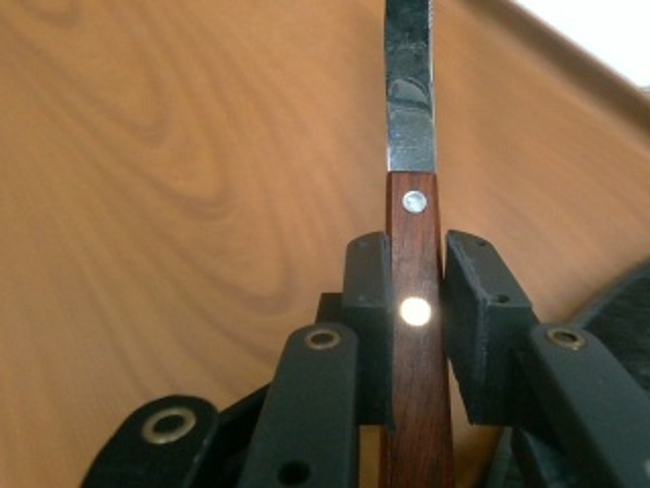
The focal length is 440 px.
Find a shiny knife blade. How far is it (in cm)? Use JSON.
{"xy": [415, 131], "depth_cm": 10.5}
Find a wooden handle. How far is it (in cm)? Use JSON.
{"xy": [419, 452], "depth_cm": 8.2}
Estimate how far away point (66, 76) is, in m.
0.201
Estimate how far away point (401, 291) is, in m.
0.097
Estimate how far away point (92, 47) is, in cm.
20.5
